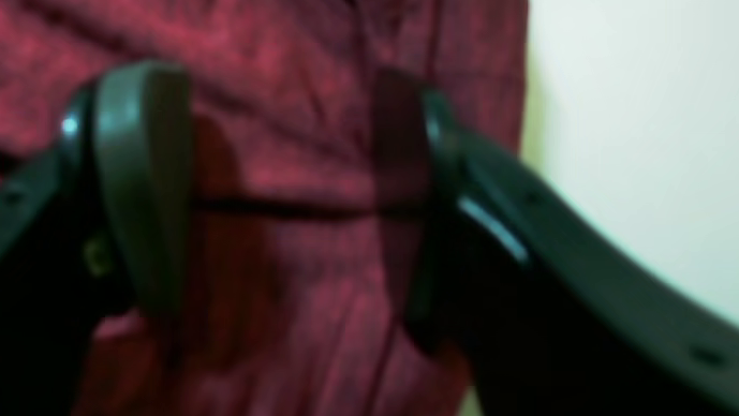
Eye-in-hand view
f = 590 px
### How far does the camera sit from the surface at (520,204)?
About 8.3 centimetres

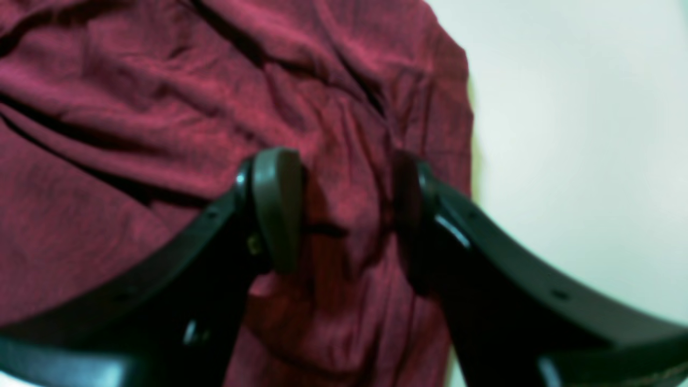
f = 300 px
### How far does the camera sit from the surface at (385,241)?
About 11.8 centimetres

